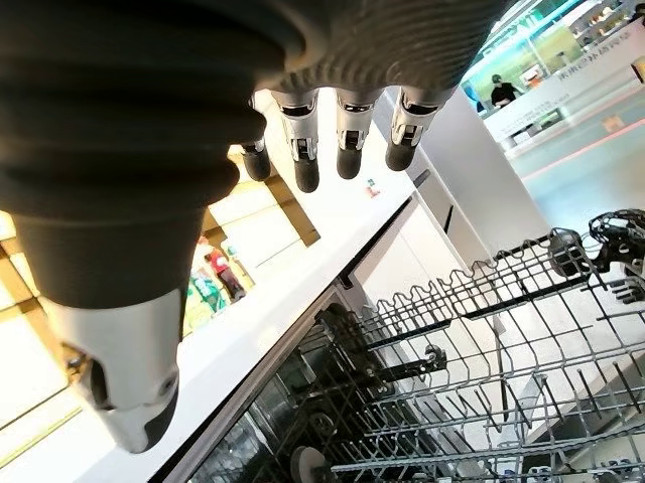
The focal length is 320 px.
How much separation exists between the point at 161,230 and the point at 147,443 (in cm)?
5.7

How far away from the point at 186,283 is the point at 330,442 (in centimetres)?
50.7

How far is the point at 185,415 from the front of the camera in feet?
0.968

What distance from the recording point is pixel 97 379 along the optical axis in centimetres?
6.7

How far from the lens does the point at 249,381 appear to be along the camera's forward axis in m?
0.398

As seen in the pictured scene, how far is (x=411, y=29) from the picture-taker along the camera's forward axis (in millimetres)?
71

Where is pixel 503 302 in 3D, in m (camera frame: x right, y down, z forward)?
(0.288, 0.065, 0.470)

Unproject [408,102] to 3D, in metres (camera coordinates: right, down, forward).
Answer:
(0.039, -0.061, 0.124)

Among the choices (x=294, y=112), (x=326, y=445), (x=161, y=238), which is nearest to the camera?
(x=161, y=238)

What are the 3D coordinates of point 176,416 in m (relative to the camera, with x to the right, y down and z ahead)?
(-0.120, 0.144, 0.289)

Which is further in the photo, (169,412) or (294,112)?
(294,112)

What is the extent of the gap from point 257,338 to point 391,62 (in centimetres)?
34.5

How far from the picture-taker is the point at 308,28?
6.2 cm

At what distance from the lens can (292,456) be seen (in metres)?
0.442

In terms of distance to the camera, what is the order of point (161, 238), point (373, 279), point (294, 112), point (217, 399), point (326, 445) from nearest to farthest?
point (161, 238)
point (294, 112)
point (217, 399)
point (326, 445)
point (373, 279)

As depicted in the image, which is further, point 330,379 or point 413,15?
point 330,379

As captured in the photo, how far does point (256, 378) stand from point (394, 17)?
0.413 meters

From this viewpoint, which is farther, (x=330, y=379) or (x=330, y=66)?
(x=330, y=379)

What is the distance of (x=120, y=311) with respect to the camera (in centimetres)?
6.4

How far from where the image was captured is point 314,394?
53.2cm

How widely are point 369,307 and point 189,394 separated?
38.6 cm

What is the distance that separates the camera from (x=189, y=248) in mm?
69
